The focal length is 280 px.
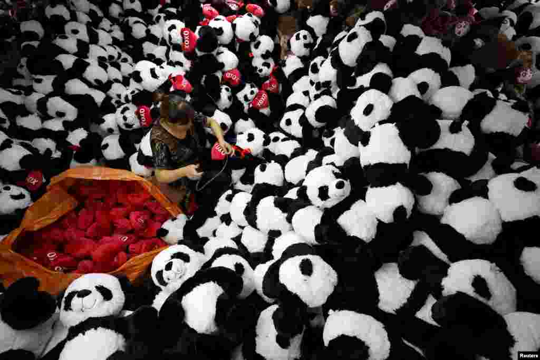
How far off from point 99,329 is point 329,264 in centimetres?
79

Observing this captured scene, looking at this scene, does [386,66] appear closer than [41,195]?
Yes

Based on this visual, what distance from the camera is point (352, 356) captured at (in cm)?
77

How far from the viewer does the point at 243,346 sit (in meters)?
0.99

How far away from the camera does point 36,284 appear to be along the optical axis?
36.8 inches

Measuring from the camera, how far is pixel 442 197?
3.03 ft

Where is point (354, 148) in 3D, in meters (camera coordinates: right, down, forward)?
(0.35, -0.13, 1.16)

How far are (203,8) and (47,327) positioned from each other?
2.63 metres

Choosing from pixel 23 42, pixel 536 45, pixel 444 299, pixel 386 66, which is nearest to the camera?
pixel 444 299

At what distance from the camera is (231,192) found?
1887 millimetres

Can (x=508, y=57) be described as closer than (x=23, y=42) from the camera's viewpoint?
Yes

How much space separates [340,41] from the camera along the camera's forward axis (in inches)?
56.7

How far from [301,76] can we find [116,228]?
5.79 feet

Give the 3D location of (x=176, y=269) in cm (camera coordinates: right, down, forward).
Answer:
(-41, 39, 123)

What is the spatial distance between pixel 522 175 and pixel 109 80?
277 centimetres

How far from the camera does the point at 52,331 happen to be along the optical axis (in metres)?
1.01

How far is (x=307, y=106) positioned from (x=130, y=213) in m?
1.48

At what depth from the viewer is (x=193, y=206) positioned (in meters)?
2.05

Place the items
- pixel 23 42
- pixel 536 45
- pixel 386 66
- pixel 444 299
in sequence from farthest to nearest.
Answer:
pixel 23 42, pixel 536 45, pixel 386 66, pixel 444 299

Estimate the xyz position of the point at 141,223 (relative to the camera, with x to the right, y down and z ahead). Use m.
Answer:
(-0.87, 0.30, 1.91)

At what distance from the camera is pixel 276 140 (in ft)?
6.82

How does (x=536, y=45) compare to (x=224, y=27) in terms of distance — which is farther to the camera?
(x=224, y=27)

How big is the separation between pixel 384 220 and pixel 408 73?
0.67 meters
